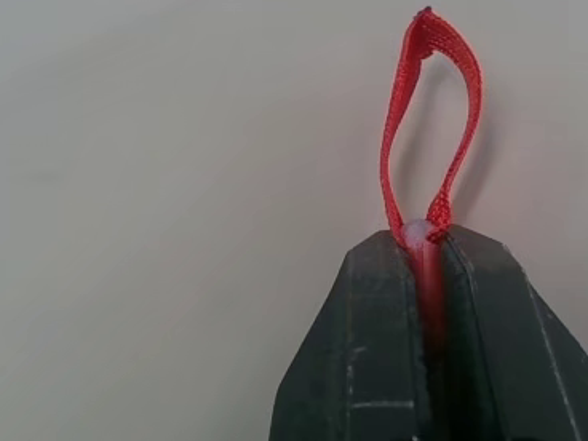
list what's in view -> Dark gripper fingers, a red fabric loop with a red piece at its base, and a plain pale surface.
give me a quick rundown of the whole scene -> Two dark gripper fingers come in from the lower right with a red piece between them. A red fabric loop sticks out past the fingertips. The rest of the view is a plain, pale grayish surface.
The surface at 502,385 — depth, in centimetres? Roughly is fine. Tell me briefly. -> About 6 cm from the camera.
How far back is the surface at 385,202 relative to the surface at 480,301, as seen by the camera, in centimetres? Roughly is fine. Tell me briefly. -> Roughly 3 cm.
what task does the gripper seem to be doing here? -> Gripping a small item
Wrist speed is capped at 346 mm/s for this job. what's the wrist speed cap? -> The wrist speed cap is 346 mm/s.
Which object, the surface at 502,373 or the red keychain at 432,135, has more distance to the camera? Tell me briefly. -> The red keychain at 432,135 is farther.
